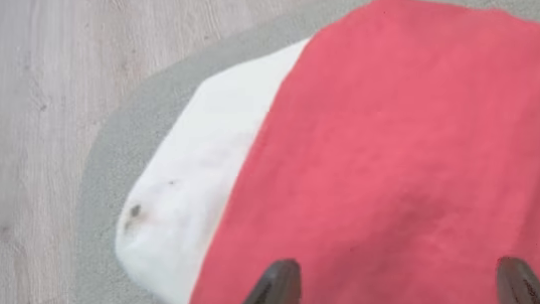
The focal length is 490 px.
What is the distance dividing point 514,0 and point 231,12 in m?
0.79

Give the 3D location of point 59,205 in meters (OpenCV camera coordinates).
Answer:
(-0.337, 0.094, 0.905)

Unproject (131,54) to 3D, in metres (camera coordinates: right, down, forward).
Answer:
(-0.250, -0.176, 1.057)

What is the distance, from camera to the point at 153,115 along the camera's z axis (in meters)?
0.34

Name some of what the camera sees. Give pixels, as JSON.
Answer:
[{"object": "garment", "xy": [518, 228]}]

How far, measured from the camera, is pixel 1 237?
3.015 feet

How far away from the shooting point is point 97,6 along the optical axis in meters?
1.19

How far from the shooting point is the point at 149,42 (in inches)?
41.60

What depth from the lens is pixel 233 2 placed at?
102.7cm

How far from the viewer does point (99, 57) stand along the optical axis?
3.579ft

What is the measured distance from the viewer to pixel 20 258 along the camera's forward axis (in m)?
0.87

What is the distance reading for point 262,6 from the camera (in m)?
0.99
